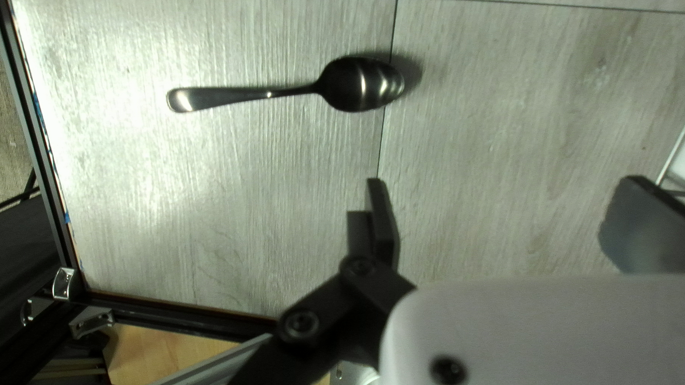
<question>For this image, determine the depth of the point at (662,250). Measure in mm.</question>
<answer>123mm</answer>
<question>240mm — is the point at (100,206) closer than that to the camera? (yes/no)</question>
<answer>no</answer>
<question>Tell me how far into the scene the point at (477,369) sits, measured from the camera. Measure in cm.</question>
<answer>6.8cm</answer>
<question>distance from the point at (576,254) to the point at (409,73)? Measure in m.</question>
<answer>0.207m</answer>
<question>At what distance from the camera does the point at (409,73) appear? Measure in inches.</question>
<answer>11.2in</answer>
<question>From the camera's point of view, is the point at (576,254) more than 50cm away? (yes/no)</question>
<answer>no</answer>
